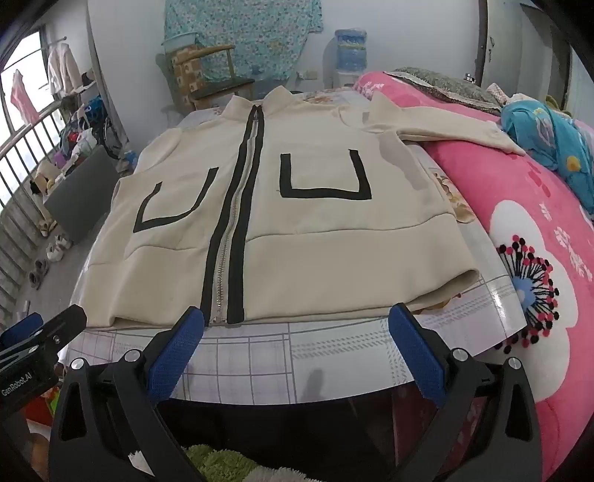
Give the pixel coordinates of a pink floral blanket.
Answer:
(538,240)

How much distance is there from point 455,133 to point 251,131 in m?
0.405

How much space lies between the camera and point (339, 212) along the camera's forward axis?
0.832ft

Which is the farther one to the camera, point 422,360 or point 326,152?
point 326,152

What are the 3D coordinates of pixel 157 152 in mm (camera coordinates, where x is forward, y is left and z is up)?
(396, 295, 198)

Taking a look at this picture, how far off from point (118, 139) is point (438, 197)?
2359 millimetres

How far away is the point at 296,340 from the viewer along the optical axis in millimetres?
172

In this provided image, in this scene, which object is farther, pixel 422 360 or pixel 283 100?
pixel 283 100

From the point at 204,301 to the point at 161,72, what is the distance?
7.248 feet

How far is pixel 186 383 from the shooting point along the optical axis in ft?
0.502

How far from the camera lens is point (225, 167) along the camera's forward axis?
0.335 m

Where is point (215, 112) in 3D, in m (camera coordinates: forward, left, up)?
(0.585, 0.242, 0.405)

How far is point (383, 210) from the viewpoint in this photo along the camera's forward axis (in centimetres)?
24.9

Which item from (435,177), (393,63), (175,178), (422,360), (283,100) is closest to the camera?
(422,360)

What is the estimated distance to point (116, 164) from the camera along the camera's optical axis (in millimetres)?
1494

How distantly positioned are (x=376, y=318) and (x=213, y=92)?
1.536 m

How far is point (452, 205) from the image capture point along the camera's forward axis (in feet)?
0.755

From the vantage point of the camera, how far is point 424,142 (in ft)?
1.137
